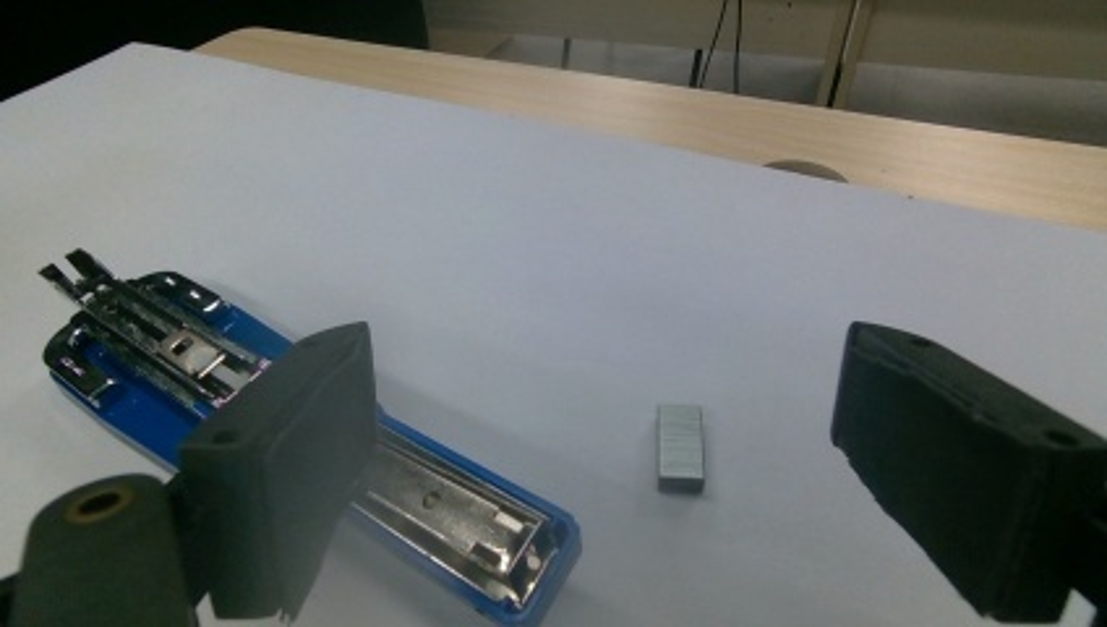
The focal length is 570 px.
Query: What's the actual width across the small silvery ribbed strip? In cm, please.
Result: 1.2
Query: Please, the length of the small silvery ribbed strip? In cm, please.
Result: 2.5
